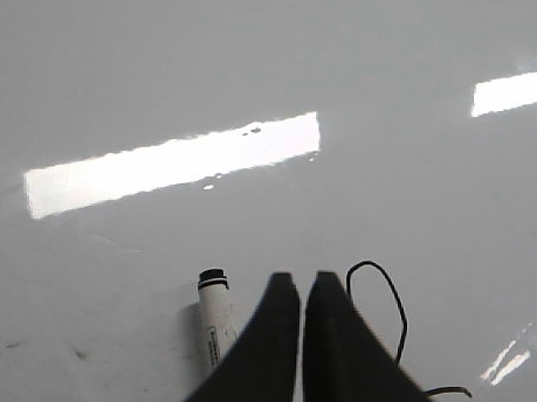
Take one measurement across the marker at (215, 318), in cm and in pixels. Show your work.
Actual size: about 1.6 cm
Endpoints: (202, 320), (233, 316)
Size in the image = sqrt((233 - 202)^2 + (320 - 316)^2) = 31 px
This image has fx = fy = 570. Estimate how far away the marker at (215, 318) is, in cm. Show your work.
Distance from the camera = focal length * actual size / size in the image = 570 * 1.6 / 31 = 29.4 cm
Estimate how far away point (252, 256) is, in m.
0.34
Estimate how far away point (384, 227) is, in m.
0.38
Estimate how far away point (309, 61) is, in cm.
43.1
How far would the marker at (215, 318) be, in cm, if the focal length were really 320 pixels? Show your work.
Distance from the camera = focal length * actual size / size in the image = 320 * 1.6 / 31 = 16.5 cm
